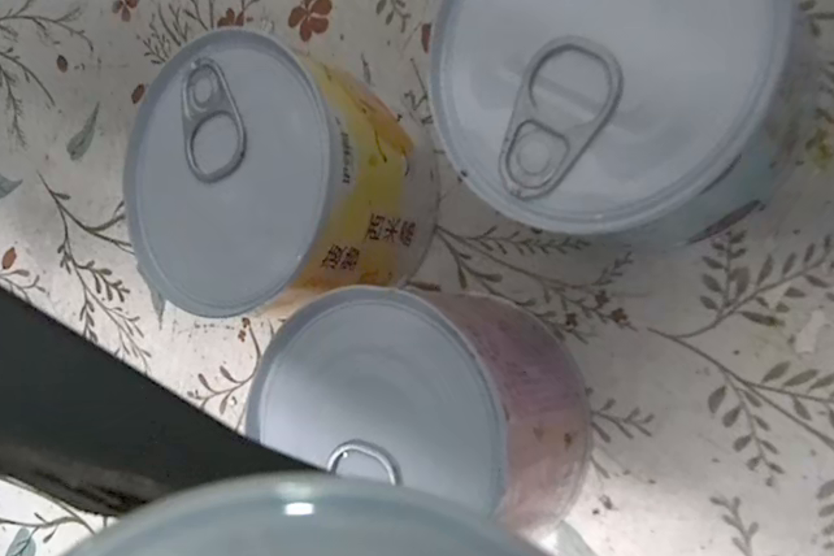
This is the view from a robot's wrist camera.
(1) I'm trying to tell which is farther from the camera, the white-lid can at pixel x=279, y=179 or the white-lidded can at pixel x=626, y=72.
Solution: white-lid can
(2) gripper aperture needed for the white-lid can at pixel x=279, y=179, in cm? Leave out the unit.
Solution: 8.6
